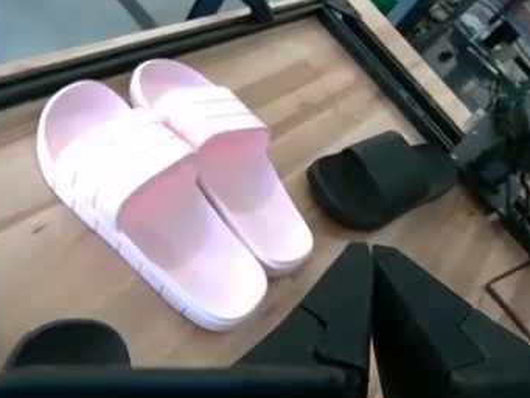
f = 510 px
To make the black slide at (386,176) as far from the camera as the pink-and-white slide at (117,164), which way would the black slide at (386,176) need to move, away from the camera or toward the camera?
Toward the camera.

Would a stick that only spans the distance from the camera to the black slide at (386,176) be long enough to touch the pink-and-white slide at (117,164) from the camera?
Yes.

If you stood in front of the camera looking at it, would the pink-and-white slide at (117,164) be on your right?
Yes.

